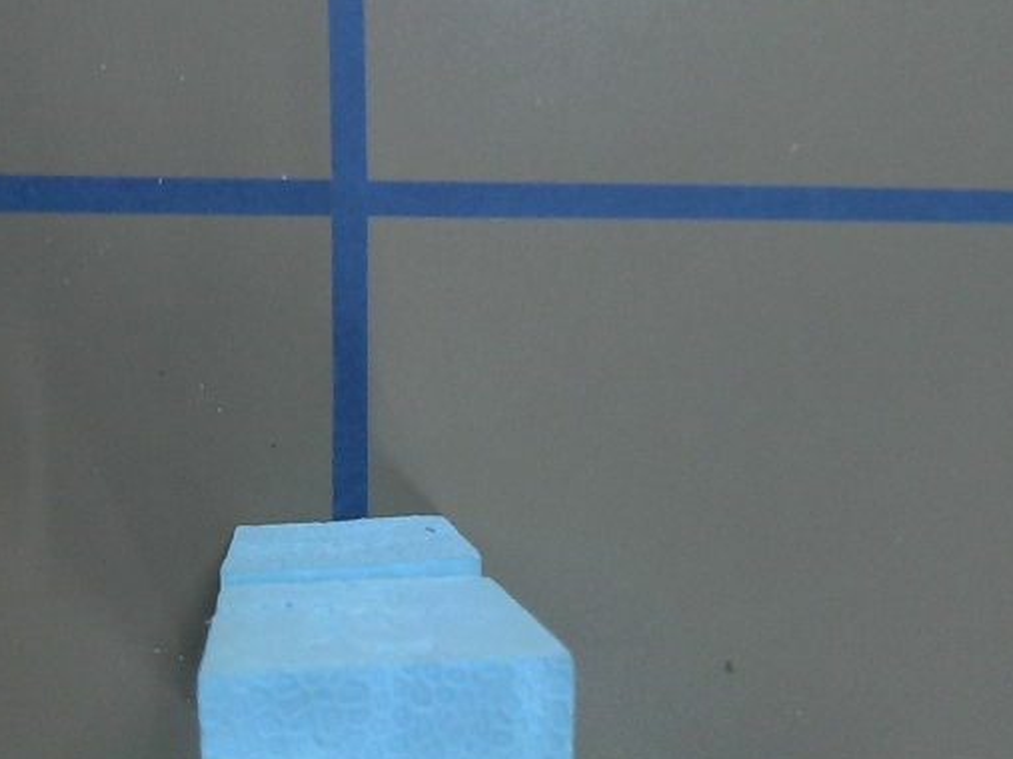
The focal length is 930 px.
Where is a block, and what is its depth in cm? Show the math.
Pixel: (382, 712)
Endpoints: (200, 711), (572, 711)
Size in pixels = 572 - 200 = 372 px
Physical size ≈ 6.2 cm
Distance = focal length * physical size / size in pixels = 930 * 6.2 / 372 = 15.5 cm
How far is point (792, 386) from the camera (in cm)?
27.4
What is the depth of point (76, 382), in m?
0.252
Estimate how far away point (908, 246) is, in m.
0.278
